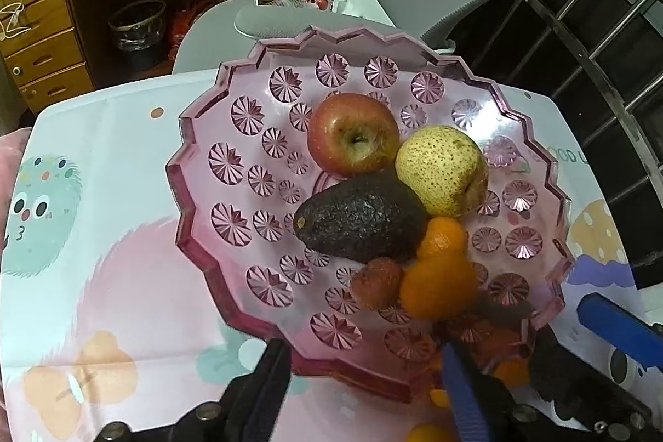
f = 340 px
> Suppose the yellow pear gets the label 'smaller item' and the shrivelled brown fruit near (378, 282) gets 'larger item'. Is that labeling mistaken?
yes
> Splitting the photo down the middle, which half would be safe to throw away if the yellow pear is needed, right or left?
left
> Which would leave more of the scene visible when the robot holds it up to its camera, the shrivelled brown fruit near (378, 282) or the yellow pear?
the shrivelled brown fruit
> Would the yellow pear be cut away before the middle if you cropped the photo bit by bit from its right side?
yes
